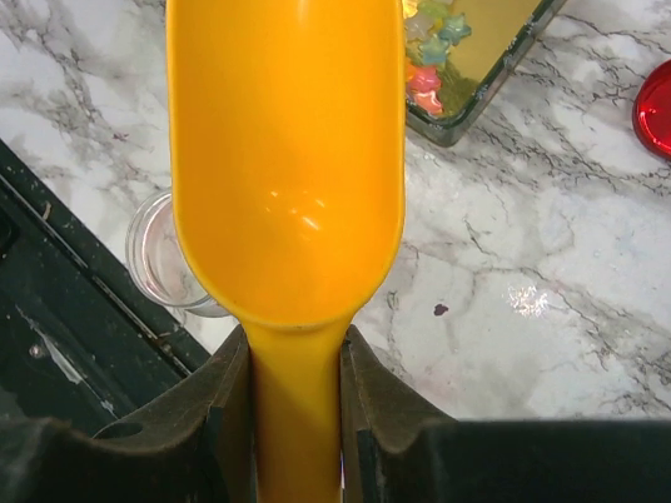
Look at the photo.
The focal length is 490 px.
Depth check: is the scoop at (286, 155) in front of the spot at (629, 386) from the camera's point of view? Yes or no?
yes

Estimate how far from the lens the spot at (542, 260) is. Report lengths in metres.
0.323 metres

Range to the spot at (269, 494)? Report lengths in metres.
0.125 metres

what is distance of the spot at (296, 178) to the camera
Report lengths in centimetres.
14.2 centimetres

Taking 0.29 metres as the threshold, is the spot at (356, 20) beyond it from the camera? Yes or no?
no

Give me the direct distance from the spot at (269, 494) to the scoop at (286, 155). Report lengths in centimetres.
9.2 centimetres

